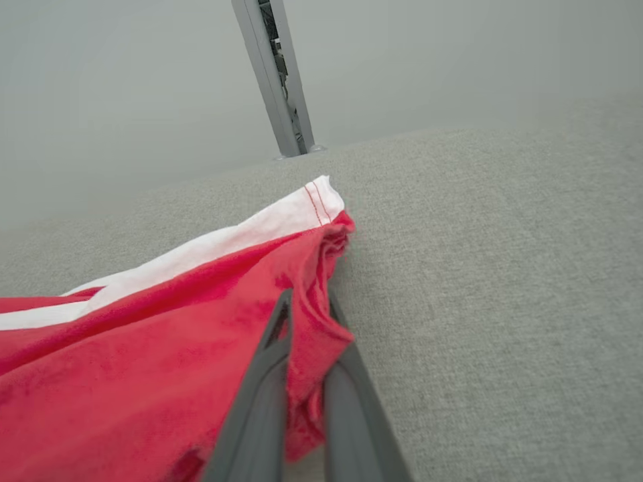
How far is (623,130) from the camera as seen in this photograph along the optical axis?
25.2 centimetres

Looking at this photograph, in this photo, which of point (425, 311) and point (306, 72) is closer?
point (425, 311)

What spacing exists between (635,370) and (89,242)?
355 millimetres

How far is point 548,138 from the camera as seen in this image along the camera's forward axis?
262 millimetres

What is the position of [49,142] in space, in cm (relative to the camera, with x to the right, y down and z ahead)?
(-50.0, -18.3, 58.4)

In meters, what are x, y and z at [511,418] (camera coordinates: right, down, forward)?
(0.068, 0.064, 0.116)

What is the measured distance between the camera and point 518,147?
0.843 feet

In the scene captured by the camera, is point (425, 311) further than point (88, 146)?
No

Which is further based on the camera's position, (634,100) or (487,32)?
(487,32)

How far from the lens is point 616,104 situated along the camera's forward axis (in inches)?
11.40

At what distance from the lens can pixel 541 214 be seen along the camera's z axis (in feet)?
0.636

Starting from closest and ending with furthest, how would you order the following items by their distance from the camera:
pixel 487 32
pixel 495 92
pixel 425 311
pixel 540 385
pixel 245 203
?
pixel 540 385, pixel 425 311, pixel 245 203, pixel 487 32, pixel 495 92

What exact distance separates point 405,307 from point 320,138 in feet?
1.690

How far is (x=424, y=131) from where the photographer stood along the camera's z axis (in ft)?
1.061

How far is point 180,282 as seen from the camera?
171 millimetres

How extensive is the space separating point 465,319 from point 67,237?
1.095 feet

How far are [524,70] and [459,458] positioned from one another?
61.6cm

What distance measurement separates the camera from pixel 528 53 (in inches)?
20.99

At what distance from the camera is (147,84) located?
53.4cm

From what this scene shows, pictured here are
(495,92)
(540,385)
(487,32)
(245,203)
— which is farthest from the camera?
(495,92)

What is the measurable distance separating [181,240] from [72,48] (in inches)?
18.79

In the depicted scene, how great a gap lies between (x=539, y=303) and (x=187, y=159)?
0.612m

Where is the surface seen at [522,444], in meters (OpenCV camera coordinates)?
(0.069, 0.070, 0.110)
